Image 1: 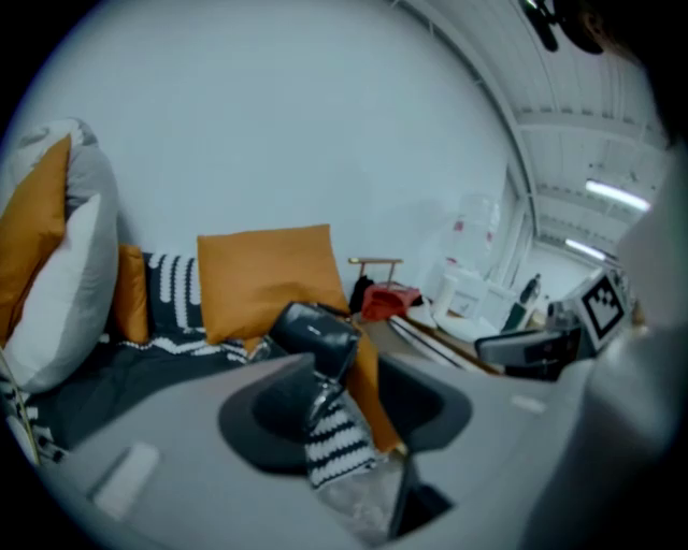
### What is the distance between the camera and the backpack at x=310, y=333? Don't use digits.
four hundred seventeen millimetres

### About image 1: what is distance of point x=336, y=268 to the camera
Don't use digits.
six hundred forty-eight millimetres

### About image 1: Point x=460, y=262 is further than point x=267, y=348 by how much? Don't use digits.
four hundred sixty-one millimetres

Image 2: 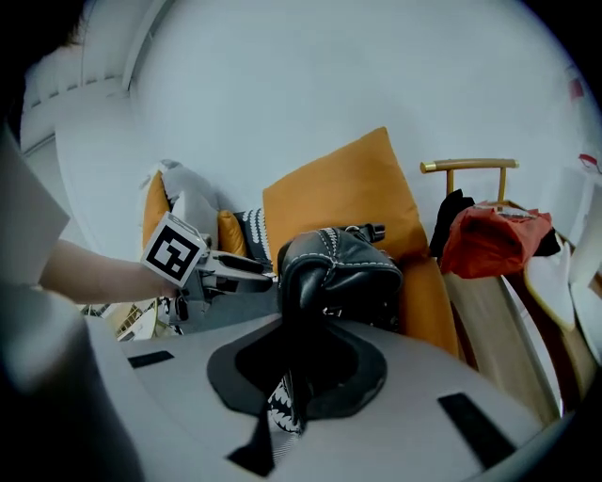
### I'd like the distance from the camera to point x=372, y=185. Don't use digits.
three hundred thirty millimetres

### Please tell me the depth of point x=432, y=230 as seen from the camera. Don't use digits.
three hundred ninety-seven millimetres

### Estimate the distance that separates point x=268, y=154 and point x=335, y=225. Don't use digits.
four hundred thirty millimetres

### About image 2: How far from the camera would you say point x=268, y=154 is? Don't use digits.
five hundred thirty-eight millimetres

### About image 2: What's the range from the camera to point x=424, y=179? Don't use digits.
three hundred forty-six millimetres

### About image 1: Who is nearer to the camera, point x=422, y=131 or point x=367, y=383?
point x=367, y=383

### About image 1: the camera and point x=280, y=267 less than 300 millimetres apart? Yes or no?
no

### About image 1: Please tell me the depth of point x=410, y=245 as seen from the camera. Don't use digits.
nine hundred fifty-eight millimetres

